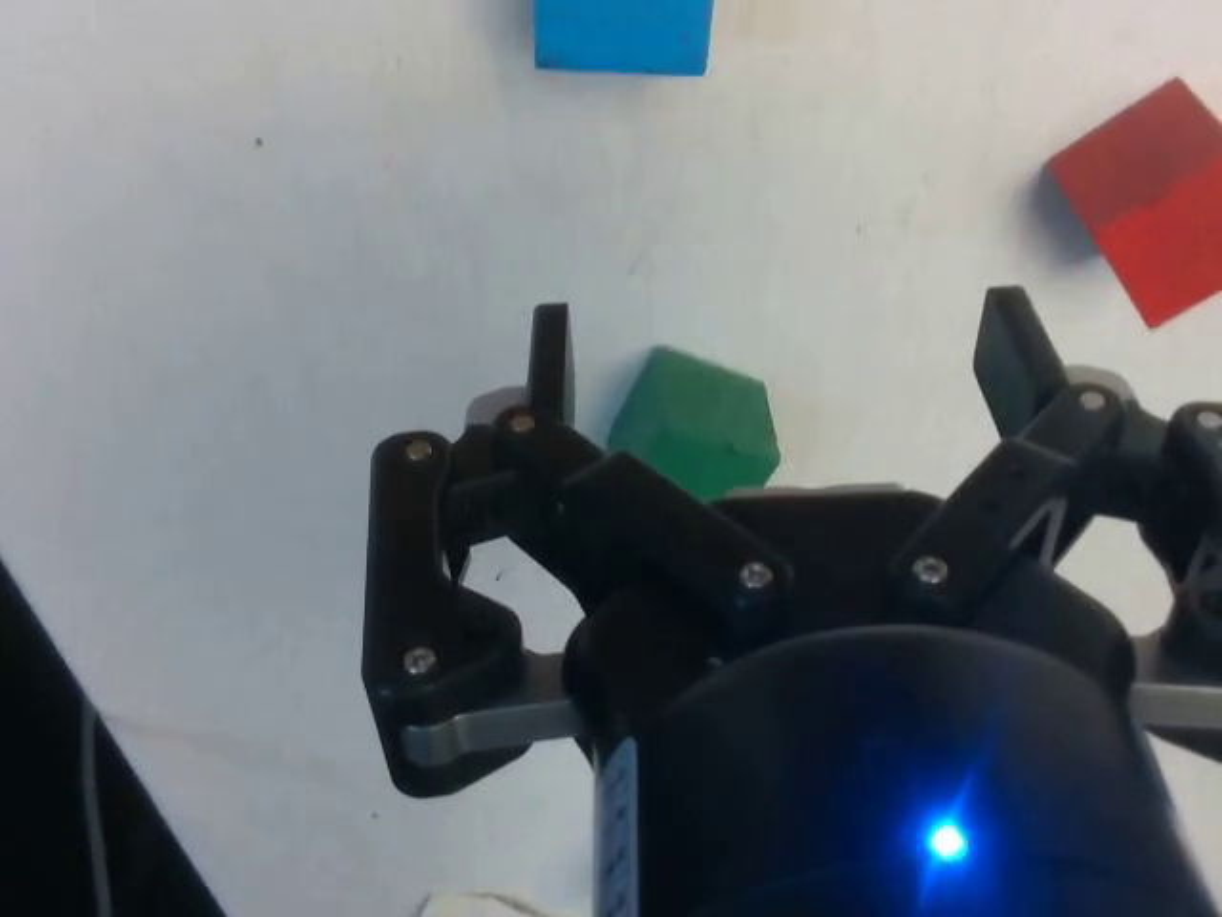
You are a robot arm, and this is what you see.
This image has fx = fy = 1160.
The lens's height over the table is 38.1 centimetres.
